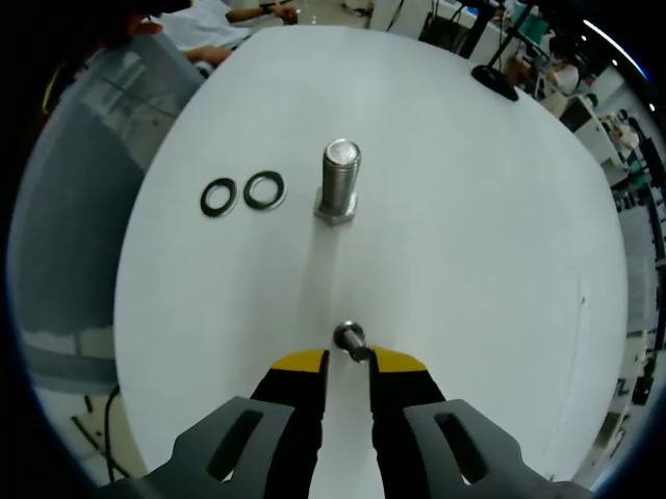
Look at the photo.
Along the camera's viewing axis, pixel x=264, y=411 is 54 mm out.
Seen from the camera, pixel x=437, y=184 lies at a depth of 173 mm.
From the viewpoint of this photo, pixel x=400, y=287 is 152 mm away.
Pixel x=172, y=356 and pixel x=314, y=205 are 171 mm apart.
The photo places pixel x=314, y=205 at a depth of 160 mm.
